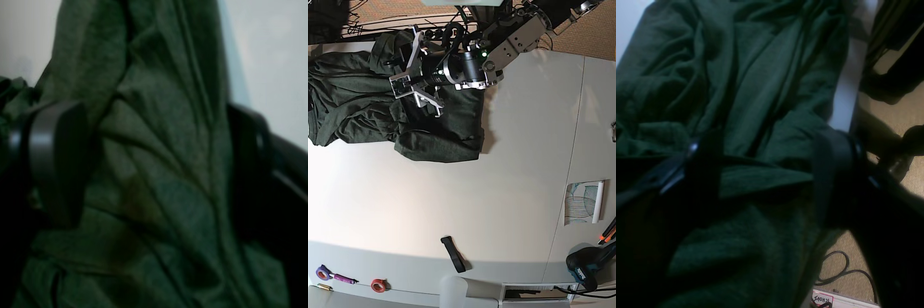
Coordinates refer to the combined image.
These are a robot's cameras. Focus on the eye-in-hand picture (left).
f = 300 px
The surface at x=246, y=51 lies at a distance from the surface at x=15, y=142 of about 8.8 centimetres.
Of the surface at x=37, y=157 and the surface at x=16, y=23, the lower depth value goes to the surface at x=37, y=157.
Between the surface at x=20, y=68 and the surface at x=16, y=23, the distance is 4.9 centimetres.
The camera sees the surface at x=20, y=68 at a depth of 32.7 centimetres.
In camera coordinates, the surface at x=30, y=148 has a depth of 7.9 centimetres.
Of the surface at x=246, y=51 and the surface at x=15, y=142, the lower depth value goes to the surface at x=15, y=142.
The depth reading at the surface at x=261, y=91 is 11.1 centimetres.
